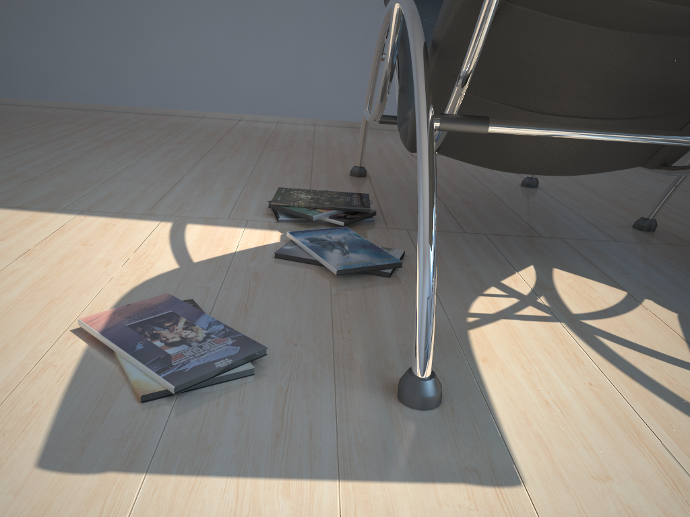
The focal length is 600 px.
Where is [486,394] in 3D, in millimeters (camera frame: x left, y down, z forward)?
(-240, 230, 1011)

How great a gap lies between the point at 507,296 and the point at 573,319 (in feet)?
0.53

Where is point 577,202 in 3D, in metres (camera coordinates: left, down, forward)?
(-0.94, -0.23, 2.42)

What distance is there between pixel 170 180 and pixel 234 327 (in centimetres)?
127

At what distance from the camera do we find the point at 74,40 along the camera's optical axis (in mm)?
3795

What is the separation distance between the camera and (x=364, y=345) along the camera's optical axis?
1.14 m

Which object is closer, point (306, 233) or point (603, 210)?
point (306, 233)

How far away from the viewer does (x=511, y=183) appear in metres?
2.68

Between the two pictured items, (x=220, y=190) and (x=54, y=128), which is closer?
(x=220, y=190)

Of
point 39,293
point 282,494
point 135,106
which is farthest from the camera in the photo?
point 135,106

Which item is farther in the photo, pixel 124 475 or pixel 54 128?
pixel 54 128

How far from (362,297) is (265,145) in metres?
1.98

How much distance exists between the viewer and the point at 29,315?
1.16 meters

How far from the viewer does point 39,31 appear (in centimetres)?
377

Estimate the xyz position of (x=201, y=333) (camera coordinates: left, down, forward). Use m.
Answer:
(0.26, 0.14, 1.08)

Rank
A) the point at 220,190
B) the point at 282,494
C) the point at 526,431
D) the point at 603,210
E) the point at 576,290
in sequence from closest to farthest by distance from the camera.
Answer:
the point at 282,494 < the point at 526,431 < the point at 576,290 < the point at 220,190 < the point at 603,210

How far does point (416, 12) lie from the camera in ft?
4.15

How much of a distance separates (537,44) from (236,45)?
310cm

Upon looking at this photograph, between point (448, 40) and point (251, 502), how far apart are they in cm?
87

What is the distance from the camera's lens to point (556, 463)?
0.85m

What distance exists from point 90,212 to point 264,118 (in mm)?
2338

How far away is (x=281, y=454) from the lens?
0.83m

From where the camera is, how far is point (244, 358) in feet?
3.33
